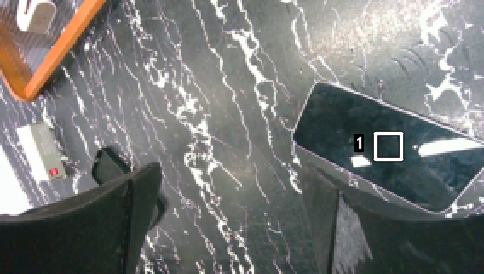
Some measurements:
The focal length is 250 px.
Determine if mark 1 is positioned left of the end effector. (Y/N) N.
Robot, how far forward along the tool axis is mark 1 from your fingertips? 5.1 cm.
